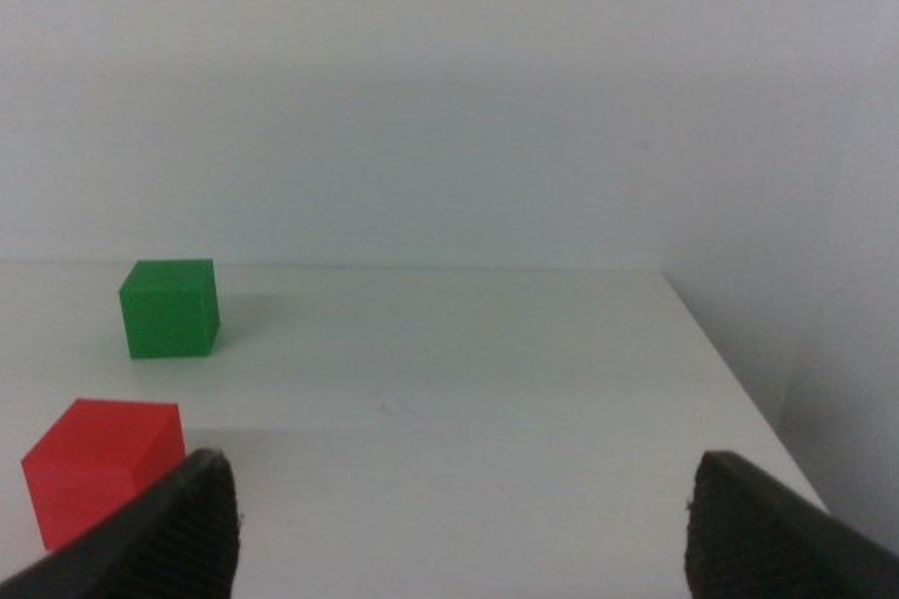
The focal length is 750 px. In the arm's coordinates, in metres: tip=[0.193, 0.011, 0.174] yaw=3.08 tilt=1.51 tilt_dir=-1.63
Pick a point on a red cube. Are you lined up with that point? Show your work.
Red cube: pixel (104, 471)
Spot straight below the gripper: below the picture
Offset right in the picture ≈ -0.144 m
Offset up in the picture ≈ 0.175 m
Picture right, in the arm's axes = (cos(yaw), sin(yaw)) = (cos(3.08), sin(3.08)) = (-0.998, 0.062)
Picture up, in the arm's axes = (-sin(yaw), cos(yaw)) = (-0.062, -0.998)
Move = offset right × picture right + offset up × picture up = -0.144 × (-0.998, 0.062) + 0.175 × (-0.062, -0.998) = (0.133, -0.184) m
Target = tip + move = (0.193, 0.011) + (0.133, -0.184) = (0.326, -0.173) m
Length of the move = √(0.133² + (-0.184)²) = 0.227 m
Lined up (within 0.02 m)? 0.227 ≥ 0.02, so no
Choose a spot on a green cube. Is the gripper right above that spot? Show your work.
Green cube: pixel (170, 308)
Spot straight below the gripper: below the picture
Offset right in the picture ≈ -0.172 m
Offset up in the picture ≈ 0.354 m
Picture right, in the arm's axes = (cos(yaw), sin(yaw)) = (cos(3.08), sin(3.08)) = (-0.998, 0.062)
Picture up, in the arm's axes = (-sin(yaw), cos(yaw)) = (-0.062, -0.998)
Move = offset right × picture right + offset up × picture up = -0.172 × (-0.998, 0.062) + 0.354 × (-0.062, -0.998) = (0.150, -0.364) m
Target = tip + move = (0.193, 0.011) + (0.150, -0.364) = (0.343, -0.353) m
Length of the move = √(0.150² + (-0.364)²) = 0.394 m
Lined up (within 0.02 m)? 0.394 ≥ 0.02, so no
